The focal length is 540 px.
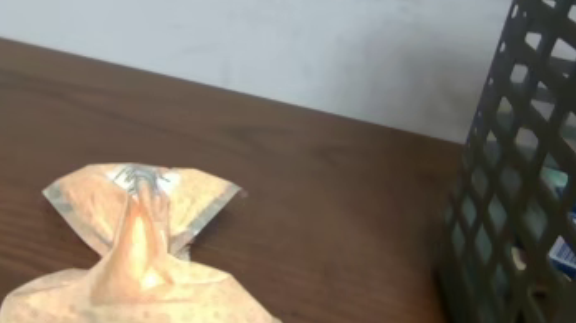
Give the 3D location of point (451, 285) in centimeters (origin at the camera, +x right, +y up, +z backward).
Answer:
(10.9, -8.4, -37.8)

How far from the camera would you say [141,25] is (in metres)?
0.582

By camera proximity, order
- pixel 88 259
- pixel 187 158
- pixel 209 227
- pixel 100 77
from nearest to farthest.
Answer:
pixel 88 259 < pixel 209 227 < pixel 187 158 < pixel 100 77

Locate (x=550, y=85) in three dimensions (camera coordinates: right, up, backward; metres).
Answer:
(0.128, 0.037, -0.282)

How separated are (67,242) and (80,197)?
0.101 feet

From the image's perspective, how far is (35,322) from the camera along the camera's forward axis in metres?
0.244

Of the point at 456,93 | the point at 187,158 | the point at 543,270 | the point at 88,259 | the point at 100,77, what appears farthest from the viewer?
the point at 456,93

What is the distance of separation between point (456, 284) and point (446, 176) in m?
0.208

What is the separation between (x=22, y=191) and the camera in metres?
0.371

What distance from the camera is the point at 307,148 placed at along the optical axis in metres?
0.540

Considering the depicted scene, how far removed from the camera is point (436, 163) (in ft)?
1.903

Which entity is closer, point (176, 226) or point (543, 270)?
point (543, 270)

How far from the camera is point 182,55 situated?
1.961 feet

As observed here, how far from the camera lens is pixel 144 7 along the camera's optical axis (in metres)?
0.573

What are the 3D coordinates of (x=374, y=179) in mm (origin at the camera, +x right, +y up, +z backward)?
(79, -17, -517)

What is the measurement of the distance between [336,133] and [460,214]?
22.3cm

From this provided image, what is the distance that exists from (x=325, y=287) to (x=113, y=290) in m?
0.159

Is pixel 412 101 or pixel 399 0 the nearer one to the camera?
pixel 399 0

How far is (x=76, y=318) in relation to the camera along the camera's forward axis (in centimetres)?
24.4

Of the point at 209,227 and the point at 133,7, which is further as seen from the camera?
the point at 133,7

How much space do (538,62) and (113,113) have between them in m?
0.363

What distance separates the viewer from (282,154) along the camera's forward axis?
20.25 inches
